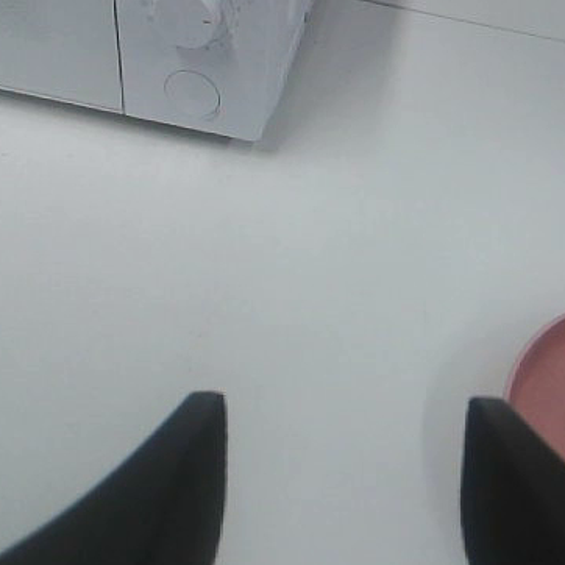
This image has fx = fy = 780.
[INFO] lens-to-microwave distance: 43.8 cm.
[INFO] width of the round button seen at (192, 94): 3.6 cm.
